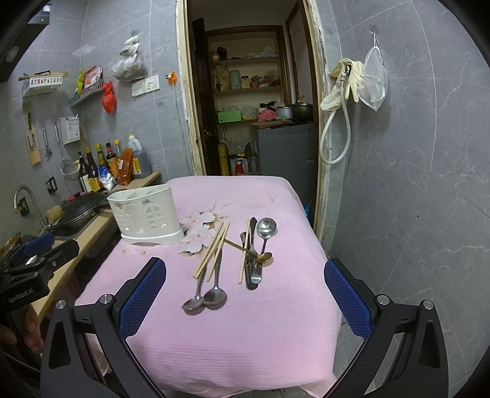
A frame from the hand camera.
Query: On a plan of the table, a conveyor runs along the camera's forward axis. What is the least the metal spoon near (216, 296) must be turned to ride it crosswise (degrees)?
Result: 81
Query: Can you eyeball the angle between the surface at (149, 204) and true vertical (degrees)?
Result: 5
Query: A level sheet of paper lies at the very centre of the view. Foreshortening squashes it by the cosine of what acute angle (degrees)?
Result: 63
